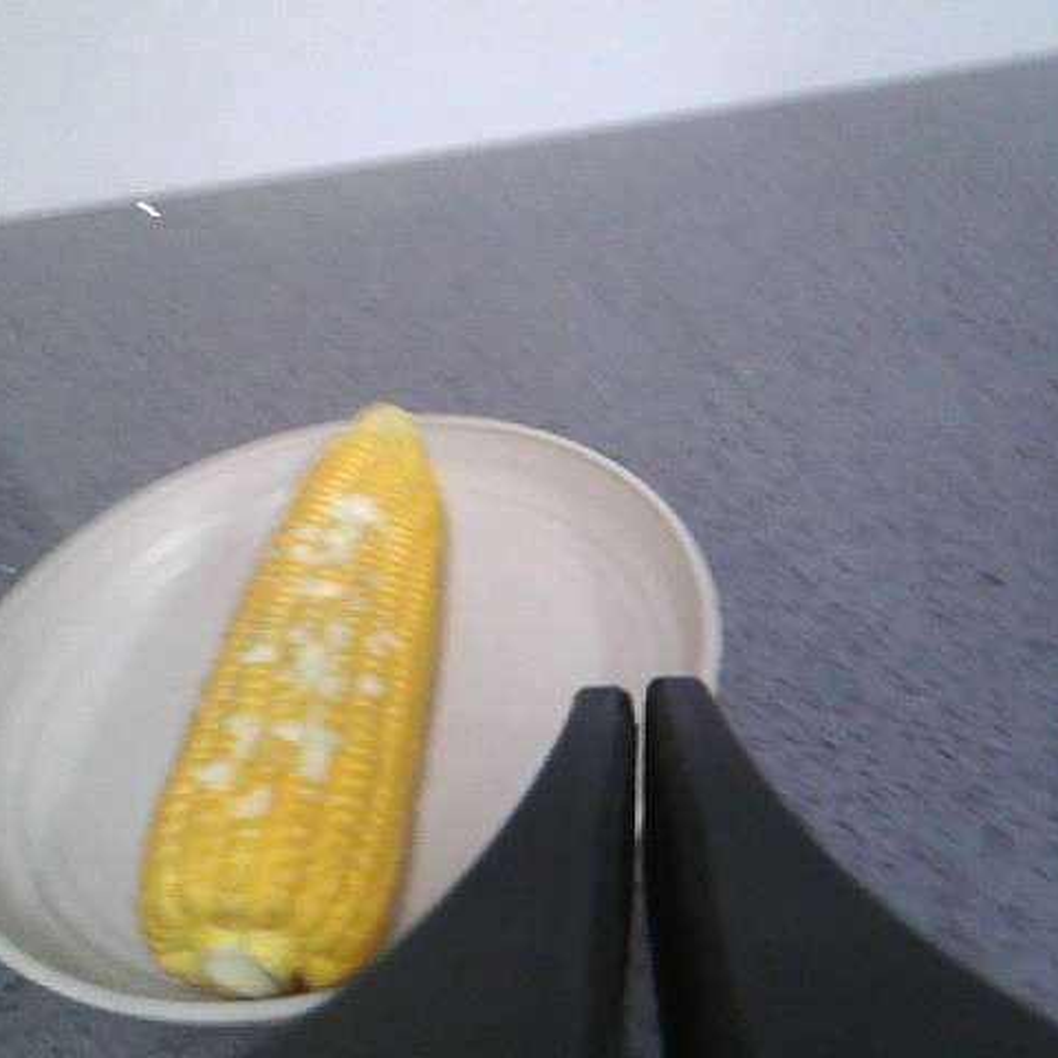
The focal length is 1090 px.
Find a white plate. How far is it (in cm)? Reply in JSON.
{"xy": [578, 578], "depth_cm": 29.7}
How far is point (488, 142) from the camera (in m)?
0.610
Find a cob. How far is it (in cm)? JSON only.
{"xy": [285, 821], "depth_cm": 20.5}
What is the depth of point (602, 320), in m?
0.430
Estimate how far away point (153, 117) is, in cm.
56.4
